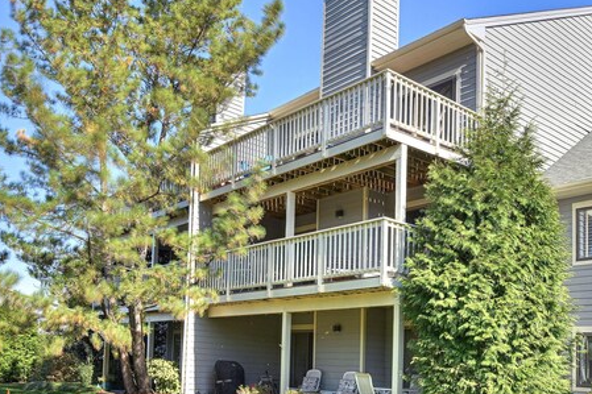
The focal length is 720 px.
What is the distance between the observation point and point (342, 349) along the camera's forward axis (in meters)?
15.6

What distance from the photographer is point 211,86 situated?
1473 cm

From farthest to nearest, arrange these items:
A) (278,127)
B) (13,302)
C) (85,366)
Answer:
(85,366)
(278,127)
(13,302)

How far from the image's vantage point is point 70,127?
13.8m

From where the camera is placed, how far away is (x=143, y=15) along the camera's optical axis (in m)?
15.4

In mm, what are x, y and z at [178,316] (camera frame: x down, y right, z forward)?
(2294, -2235, 13970)

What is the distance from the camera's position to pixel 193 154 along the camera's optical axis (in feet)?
47.0

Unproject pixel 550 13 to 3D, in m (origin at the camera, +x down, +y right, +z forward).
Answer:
(-4.13, 5.74, 16.02)

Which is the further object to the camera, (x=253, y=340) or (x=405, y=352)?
(x=253, y=340)

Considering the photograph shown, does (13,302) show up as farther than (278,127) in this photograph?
No

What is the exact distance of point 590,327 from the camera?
12433 millimetres

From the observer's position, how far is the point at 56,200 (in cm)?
1339

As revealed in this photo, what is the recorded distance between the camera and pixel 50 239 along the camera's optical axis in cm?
1410

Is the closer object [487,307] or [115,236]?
[487,307]

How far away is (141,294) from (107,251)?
103cm

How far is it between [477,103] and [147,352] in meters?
11.9

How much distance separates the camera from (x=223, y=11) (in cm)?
1511

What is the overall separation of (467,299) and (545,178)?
385 centimetres

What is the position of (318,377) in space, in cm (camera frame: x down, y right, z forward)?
(394, 49, 1573)

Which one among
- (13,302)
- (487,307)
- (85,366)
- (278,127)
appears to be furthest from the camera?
(85,366)

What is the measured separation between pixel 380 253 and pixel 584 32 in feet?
28.8

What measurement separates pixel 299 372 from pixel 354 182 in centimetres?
508

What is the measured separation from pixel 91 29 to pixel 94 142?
2805mm
